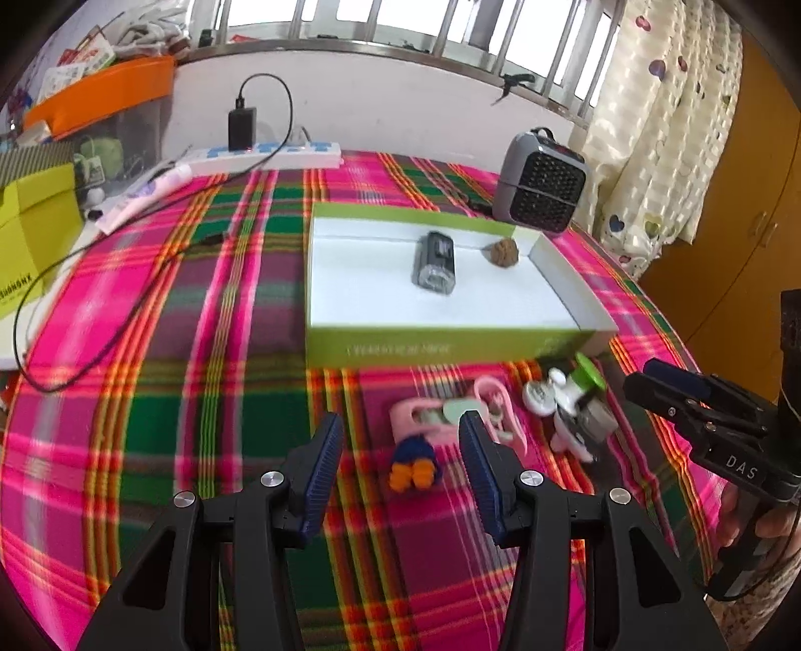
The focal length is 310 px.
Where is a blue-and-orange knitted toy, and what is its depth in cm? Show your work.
Location: (415, 466)
Edge pixels: (391, 465), (436, 460)
Size in the image = √((436 - 391)² + (465 - 460)²) = 45 px
True size ≈ 2.1 cm
Depth = focal length · true size / size in the image = 310 · 2.1 / 45 = 14.5 cm
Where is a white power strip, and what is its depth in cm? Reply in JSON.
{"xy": [315, 154], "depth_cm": 36.8}
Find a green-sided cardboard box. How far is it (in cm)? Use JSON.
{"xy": [368, 315], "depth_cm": 20.9}
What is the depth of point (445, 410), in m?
0.150
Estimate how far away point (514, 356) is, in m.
0.205
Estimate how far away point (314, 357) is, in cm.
16.2
